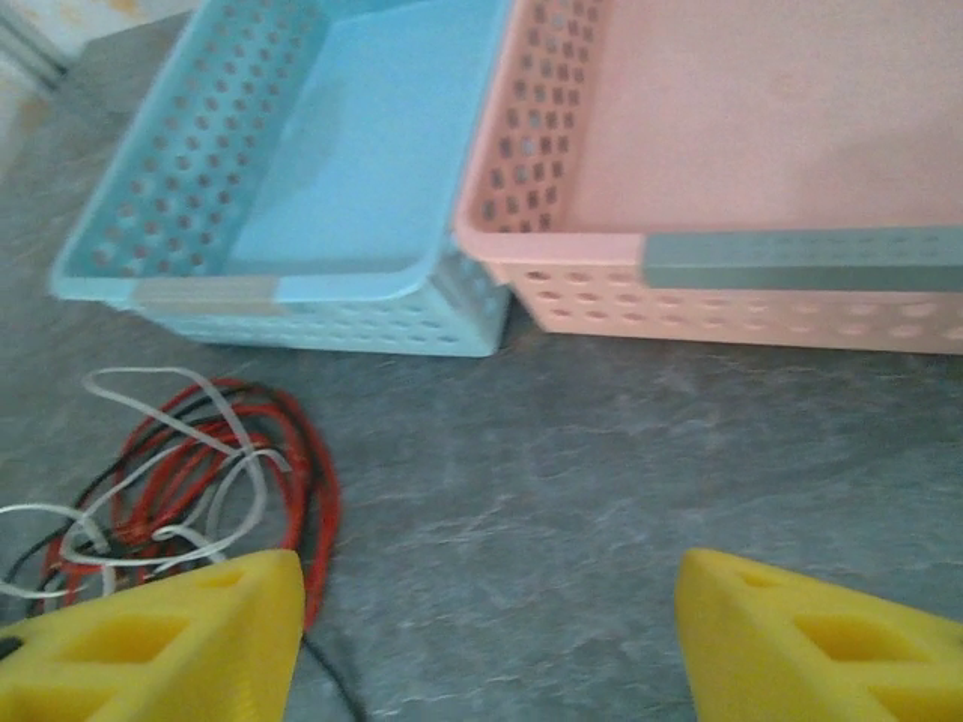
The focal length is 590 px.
### In a per-half count of items, which half's total, left or right, does the pink basket at column 647, row 124 add to?
right

### Hand placement for shoving the grey strip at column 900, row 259 away from the gripper: right or left side of it, from the camera's view?
left

### If I pad the canvas so the pink basket at column 647, row 124 ends up centred, which side needs no padding, right or left?
left

